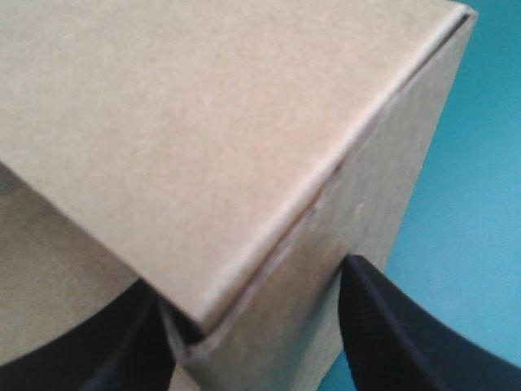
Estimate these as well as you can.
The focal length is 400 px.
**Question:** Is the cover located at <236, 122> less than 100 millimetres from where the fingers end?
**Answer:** Yes.

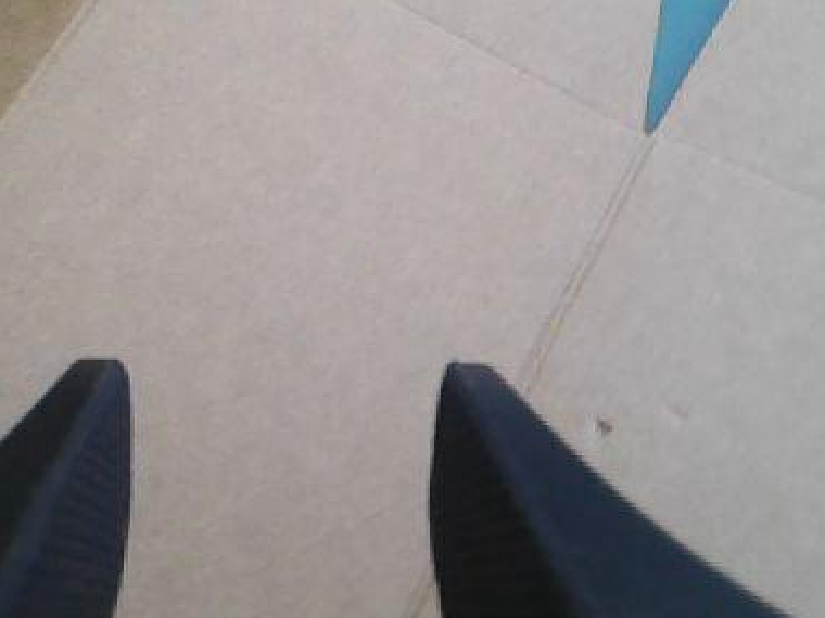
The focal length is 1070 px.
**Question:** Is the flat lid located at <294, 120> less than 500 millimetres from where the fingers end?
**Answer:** Yes.

